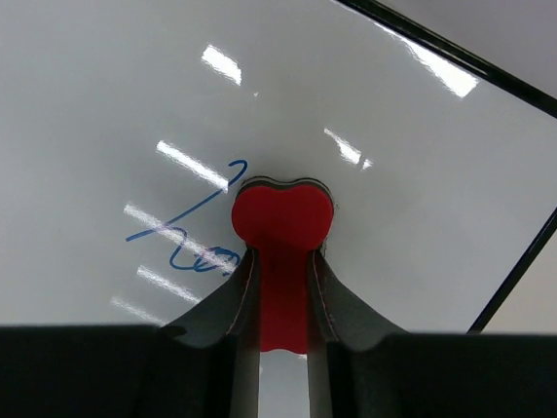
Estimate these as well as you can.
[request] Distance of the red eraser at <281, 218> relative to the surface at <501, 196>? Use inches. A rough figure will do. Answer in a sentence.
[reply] Going straight from the surface at <501, 196> to the red eraser at <281, 218> covers 3 inches.
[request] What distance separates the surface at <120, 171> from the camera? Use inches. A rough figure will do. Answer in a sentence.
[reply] The surface at <120, 171> is at a depth of 6 inches.
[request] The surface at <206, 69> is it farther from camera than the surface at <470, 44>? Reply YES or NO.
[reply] NO
